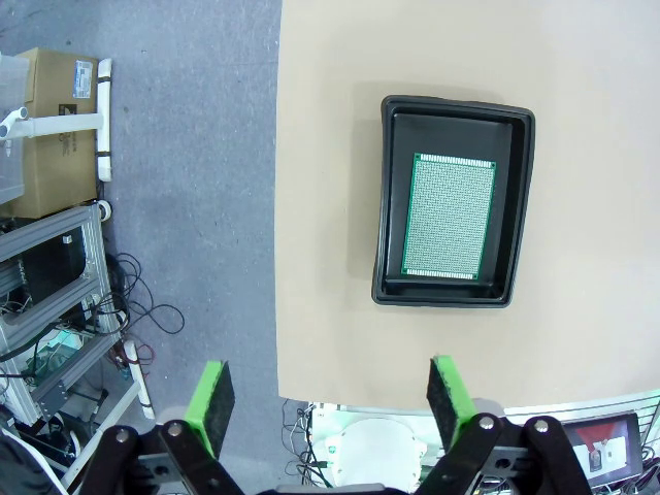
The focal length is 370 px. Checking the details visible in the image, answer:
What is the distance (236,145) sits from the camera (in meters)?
1.21

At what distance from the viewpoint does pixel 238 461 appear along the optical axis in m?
1.76

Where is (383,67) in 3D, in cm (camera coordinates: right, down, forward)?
(4.7, -16.7, 30.7)

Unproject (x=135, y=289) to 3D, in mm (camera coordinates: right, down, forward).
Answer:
(-848, 164, 1454)

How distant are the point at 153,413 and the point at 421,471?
162.7 centimetres

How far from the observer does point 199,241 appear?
134.2 cm

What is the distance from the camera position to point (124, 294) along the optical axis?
1.45 metres

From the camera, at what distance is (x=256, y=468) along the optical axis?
177.1 cm

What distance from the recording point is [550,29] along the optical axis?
0.27 meters

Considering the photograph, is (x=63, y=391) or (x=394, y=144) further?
(x=63, y=391)

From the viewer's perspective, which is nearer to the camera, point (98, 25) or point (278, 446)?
point (98, 25)

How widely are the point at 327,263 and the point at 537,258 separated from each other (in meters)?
0.22

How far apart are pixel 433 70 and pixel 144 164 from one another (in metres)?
1.26

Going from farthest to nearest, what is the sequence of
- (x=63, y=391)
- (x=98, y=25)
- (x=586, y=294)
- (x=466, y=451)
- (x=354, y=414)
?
(x=98, y=25) > (x=63, y=391) > (x=354, y=414) > (x=586, y=294) > (x=466, y=451)

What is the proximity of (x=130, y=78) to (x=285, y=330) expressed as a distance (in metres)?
1.27

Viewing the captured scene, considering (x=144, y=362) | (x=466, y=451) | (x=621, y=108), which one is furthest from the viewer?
(x=144, y=362)

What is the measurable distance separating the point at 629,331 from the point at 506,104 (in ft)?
1.10

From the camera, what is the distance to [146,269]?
55.63 inches

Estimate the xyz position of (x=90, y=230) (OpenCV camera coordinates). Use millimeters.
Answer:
(-920, -80, 1210)

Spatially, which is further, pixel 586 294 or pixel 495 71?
pixel 586 294

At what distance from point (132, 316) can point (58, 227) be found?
60.7 centimetres

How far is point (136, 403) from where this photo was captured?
5.617ft

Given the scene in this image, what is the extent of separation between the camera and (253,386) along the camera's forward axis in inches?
61.08
